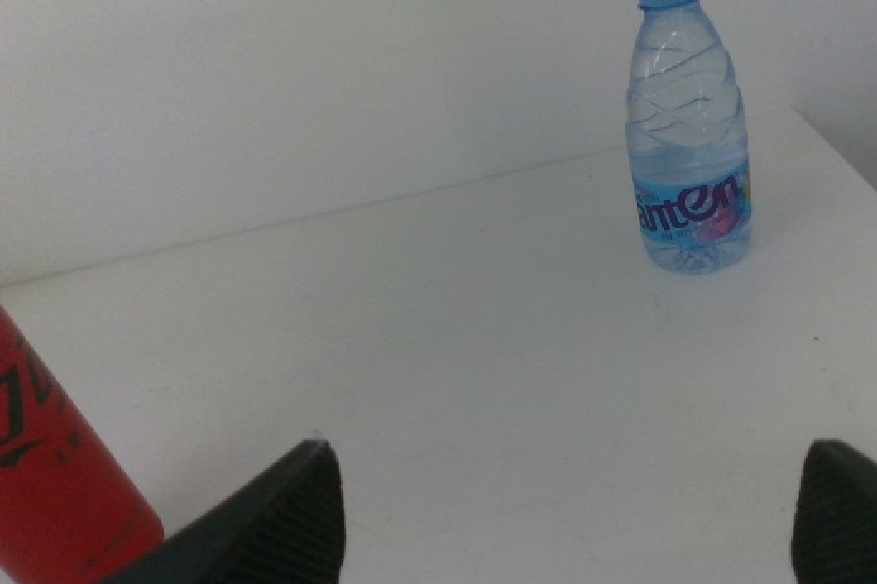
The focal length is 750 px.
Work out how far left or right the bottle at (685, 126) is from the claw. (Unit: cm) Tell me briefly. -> Approximately 7.5 centimetres right.
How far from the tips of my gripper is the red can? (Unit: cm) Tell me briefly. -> 25.2 centimetres from the fingertips.
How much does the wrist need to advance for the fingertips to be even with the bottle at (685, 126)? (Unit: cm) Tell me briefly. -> Close to 30.0 centimetres.
